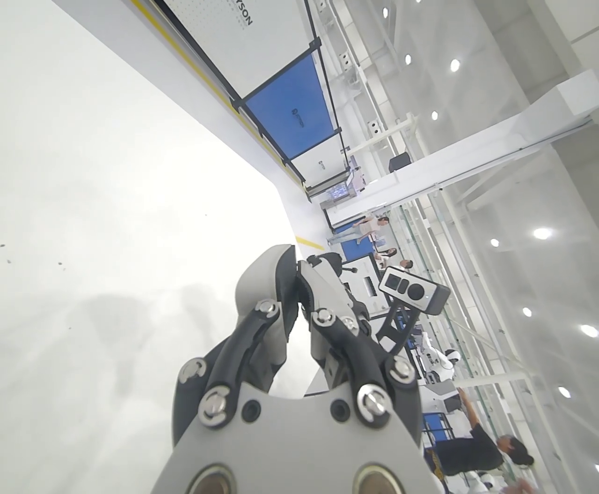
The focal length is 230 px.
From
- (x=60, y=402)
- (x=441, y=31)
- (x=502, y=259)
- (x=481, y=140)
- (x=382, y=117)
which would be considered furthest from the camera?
(x=382, y=117)

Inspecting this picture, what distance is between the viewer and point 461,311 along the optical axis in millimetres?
4213

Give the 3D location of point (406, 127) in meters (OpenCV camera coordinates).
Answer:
(2.111, -2.327, 3.871)

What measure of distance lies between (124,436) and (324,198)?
4.017 metres

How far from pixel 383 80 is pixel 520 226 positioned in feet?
11.076

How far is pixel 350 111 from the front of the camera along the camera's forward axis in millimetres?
3916

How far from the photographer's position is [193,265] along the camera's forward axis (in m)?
0.298

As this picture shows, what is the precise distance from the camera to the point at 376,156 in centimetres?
407.6

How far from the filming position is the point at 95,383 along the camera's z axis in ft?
0.512

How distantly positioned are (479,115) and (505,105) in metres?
0.381

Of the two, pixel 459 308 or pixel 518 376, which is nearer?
pixel 518 376

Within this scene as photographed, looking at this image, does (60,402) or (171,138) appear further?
(171,138)

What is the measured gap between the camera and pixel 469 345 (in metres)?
4.123

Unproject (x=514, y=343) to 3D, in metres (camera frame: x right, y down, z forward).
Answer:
(3.765, 1.447, 3.464)

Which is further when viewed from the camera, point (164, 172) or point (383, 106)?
point (383, 106)

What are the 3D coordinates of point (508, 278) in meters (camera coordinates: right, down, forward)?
(3.327, 0.328, 3.184)

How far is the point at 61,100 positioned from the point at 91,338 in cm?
23.1

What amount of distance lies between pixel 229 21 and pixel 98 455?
229.1cm

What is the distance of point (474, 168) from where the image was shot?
230.2 cm

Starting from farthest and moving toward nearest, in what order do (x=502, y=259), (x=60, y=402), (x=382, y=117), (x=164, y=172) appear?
1. (x=382, y=117)
2. (x=502, y=259)
3. (x=164, y=172)
4. (x=60, y=402)

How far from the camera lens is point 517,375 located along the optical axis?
129.80 inches

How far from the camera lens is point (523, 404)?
3.348 m

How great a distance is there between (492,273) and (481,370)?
194.7cm
